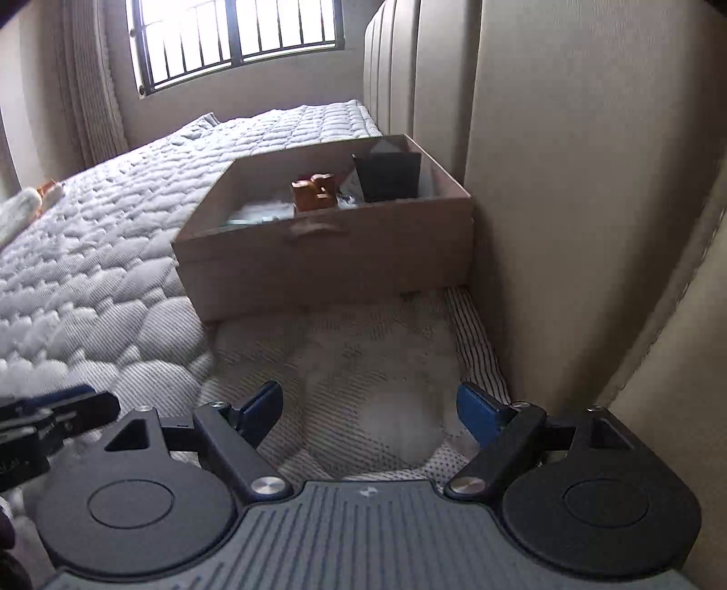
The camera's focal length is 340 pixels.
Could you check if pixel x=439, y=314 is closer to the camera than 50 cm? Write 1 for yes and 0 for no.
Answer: 1
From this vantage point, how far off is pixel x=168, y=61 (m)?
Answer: The depth is 1.482 m.
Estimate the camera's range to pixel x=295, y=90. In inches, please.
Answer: Around 68.6 in.
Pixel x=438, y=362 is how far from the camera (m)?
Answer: Looks like 0.195 m.
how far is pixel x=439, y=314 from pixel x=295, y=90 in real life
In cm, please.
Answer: Straight line: 208.2 cm.
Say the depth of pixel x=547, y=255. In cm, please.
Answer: I'd estimate 13.2 cm.
